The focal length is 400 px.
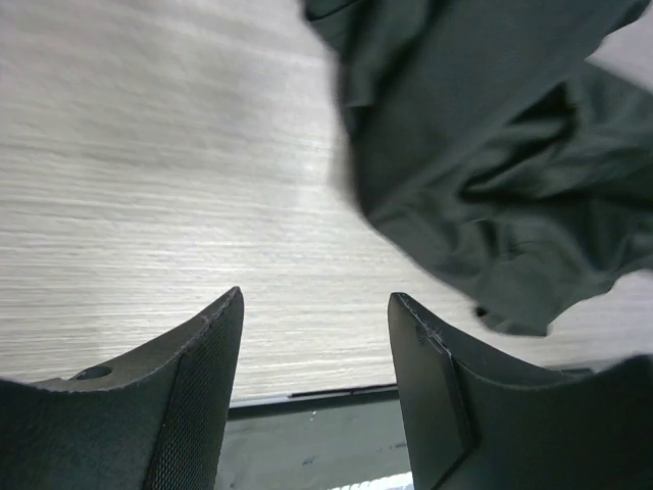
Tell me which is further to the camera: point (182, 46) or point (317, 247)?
point (317, 247)

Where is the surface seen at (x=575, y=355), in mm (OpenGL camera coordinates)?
(275, -120, -439)

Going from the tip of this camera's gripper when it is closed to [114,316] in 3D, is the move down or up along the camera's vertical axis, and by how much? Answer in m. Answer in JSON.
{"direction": "down", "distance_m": 0.021}

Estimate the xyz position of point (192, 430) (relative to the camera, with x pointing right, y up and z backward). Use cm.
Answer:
(-3.0, -4.1, -8.9)

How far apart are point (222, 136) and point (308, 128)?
45mm

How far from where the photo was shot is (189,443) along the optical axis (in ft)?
0.29

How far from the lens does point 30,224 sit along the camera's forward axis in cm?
18.5

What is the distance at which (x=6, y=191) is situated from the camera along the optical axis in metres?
0.18

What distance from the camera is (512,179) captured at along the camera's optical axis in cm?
26.8

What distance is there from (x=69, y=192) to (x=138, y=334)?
3.54 inches

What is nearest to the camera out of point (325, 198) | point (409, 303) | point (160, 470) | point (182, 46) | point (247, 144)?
point (160, 470)

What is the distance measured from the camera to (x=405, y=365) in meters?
0.12

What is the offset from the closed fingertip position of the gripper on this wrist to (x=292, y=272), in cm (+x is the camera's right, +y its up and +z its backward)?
(-1.9, 0.3, -10.2)

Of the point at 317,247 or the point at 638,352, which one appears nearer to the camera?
the point at 317,247

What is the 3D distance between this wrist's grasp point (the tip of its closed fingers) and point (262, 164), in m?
0.09

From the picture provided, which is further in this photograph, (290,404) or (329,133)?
(290,404)

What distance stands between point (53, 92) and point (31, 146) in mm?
26

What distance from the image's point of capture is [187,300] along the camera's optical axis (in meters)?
0.23

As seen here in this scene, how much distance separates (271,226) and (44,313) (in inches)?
5.01

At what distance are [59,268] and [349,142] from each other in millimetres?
165

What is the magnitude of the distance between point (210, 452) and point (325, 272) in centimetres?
16.4

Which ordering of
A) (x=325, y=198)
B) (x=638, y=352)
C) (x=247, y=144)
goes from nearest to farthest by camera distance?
(x=247, y=144) → (x=325, y=198) → (x=638, y=352)

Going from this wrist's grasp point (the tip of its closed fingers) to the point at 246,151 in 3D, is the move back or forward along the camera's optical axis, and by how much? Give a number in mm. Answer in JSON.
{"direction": "forward", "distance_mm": 57}

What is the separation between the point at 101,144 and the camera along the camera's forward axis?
0.18 m

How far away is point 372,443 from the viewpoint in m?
0.36

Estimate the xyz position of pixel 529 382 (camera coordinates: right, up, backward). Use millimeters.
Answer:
(31, -21, -61)

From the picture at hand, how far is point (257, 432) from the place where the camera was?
305mm
